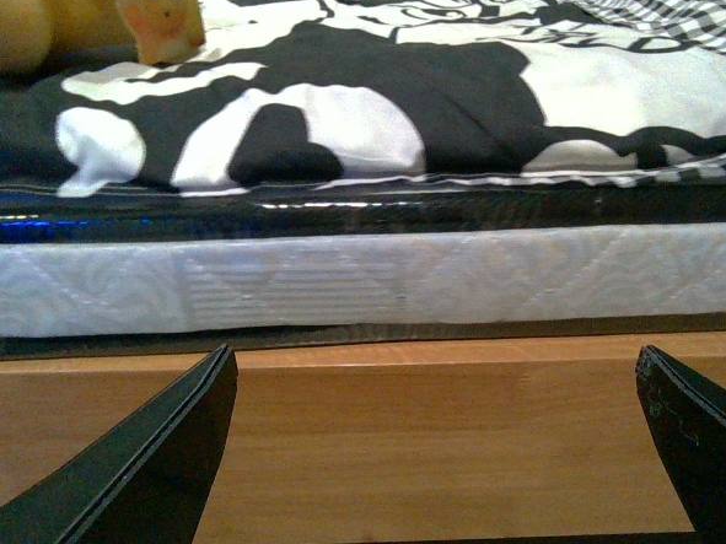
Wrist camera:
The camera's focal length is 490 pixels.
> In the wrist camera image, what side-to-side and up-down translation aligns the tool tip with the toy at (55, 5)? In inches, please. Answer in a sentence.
The sideways and vertical offset from the gripper's axis to the toy at (55, 5) is 8.4 in left and 2.1 in up.
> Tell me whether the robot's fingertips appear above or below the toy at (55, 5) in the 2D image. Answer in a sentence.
The robot's fingertips appear below the toy at (55, 5) in the 2D image.
